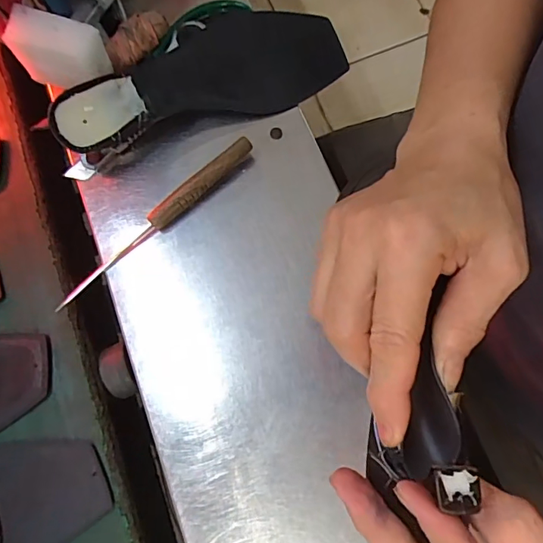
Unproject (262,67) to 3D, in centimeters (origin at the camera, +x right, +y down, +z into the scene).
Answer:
(-0.7, -17.1, 39.2)

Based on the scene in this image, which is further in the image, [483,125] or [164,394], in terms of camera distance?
[164,394]

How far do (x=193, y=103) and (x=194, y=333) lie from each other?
0.616 feet

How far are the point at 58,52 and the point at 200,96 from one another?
0.108 m

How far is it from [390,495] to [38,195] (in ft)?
1.192

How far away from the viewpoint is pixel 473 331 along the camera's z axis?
0.206 meters

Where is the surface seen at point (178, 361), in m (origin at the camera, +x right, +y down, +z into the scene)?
(-0.068, 0.066, 0.351)

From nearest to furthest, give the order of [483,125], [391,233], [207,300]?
1. [391,233]
2. [483,125]
3. [207,300]

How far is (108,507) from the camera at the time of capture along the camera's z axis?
0.347 meters

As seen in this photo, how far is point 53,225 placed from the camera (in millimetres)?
404

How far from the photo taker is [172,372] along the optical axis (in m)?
0.349

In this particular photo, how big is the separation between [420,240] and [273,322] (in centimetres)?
18.8

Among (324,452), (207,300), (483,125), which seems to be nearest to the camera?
(483,125)

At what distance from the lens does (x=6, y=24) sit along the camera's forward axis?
35.3 cm

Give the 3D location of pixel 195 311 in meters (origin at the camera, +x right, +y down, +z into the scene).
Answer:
(-0.057, 0.030, 0.361)

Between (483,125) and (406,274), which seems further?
(483,125)

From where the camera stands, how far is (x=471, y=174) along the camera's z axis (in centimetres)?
20.2

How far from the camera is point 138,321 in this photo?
363mm

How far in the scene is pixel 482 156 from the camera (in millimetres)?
211

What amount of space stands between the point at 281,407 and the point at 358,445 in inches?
2.28

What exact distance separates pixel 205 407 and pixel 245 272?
0.103 m

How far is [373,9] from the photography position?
1.435 metres
